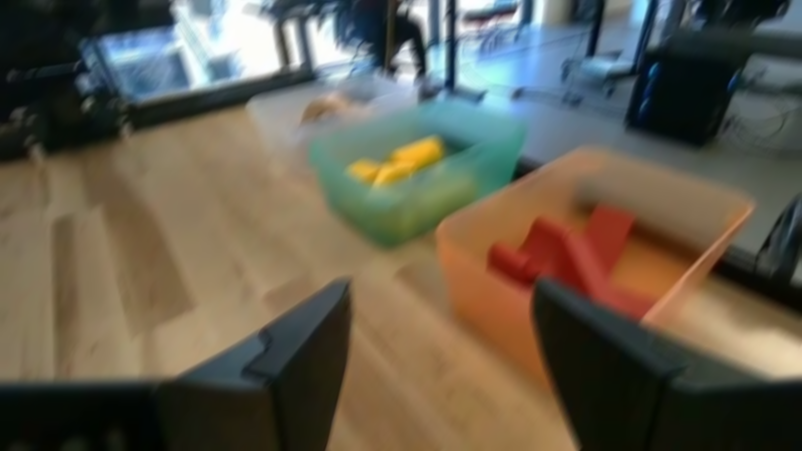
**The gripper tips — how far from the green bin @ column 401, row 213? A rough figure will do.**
0.23 m.

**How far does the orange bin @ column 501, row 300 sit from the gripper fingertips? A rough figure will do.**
0.13 m.

